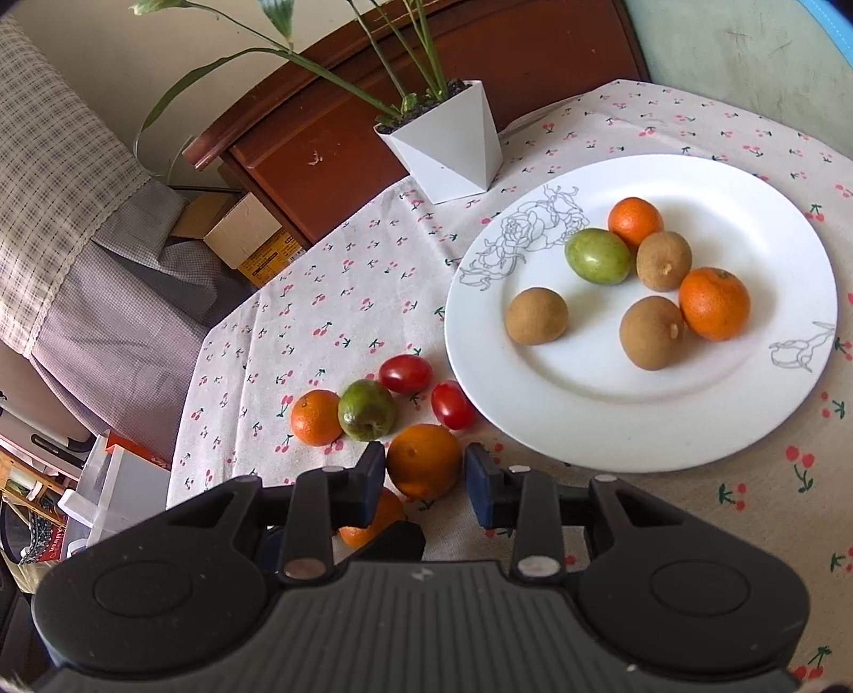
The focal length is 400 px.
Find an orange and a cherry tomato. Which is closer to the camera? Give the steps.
Orange: pixel (712, 297), depth ≈ 11.7 cm
Cherry tomato: pixel (407, 373), depth ≈ 20.2 cm
Comparison: 11.7 < 20.2
Answer: orange
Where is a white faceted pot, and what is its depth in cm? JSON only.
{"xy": [448, 147], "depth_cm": 27.4}
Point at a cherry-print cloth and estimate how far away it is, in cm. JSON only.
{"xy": [362, 299], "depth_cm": 29.4}
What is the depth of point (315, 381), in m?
0.26
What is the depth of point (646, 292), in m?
0.16
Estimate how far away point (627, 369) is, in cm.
14.9
